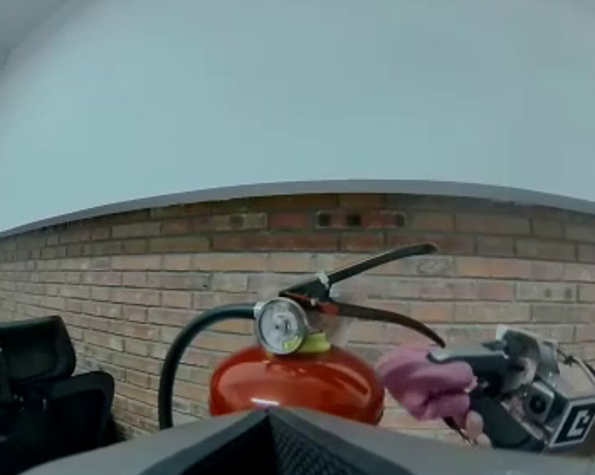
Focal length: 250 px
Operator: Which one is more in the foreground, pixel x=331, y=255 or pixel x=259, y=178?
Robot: Pixel x=259, y=178
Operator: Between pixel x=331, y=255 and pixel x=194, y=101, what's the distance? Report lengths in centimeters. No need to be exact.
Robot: 56 cm
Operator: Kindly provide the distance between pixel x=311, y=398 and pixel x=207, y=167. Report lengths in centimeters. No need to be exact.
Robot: 59 cm
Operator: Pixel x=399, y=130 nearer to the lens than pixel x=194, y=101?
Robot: Yep
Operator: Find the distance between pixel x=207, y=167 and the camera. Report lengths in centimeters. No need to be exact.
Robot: 59 cm
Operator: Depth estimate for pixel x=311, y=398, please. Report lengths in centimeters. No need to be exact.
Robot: 12 cm
